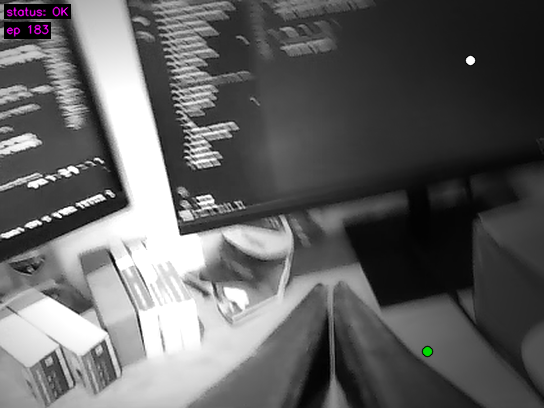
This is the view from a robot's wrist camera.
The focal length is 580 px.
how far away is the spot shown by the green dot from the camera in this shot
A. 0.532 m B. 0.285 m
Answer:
A
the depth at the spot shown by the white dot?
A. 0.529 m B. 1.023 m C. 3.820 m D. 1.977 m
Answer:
A
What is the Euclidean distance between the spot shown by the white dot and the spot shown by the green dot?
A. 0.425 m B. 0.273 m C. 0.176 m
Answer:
B
